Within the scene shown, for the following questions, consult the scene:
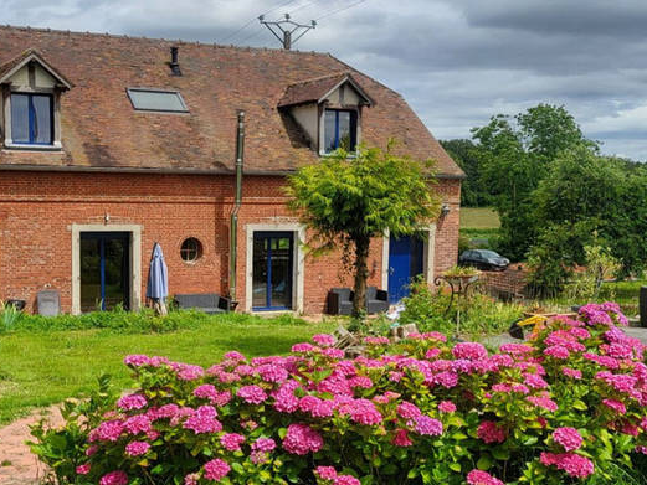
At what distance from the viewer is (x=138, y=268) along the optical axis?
20460 millimetres

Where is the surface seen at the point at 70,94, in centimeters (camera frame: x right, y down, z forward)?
(-629, -363, 2113)

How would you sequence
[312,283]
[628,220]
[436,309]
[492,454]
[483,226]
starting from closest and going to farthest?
[492,454] → [436,309] → [312,283] → [628,220] → [483,226]

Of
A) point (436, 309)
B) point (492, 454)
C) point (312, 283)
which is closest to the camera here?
point (492, 454)

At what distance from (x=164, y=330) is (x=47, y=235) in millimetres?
4228

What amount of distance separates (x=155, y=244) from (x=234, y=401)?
610 inches

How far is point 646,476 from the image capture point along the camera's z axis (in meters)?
6.54

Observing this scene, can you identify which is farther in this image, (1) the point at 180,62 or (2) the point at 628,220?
(2) the point at 628,220

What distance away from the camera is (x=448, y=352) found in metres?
6.30

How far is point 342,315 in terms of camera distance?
21380 mm

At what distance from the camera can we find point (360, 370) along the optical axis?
19.2 ft

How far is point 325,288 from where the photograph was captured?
73.7ft

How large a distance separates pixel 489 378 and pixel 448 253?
18296 mm

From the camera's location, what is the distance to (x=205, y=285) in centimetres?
2119

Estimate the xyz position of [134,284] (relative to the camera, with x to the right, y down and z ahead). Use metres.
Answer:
(-4.62, 1.06, 20.39)

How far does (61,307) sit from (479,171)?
54.6 m

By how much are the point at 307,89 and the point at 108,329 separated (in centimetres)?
896

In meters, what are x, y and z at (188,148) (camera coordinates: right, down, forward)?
(-3.39, -2.33, 21.16)

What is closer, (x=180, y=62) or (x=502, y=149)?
(x=180, y=62)

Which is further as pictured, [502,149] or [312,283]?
[502,149]

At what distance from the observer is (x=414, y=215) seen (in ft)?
48.6

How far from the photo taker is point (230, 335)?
54.2ft

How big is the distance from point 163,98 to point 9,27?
4.33 meters
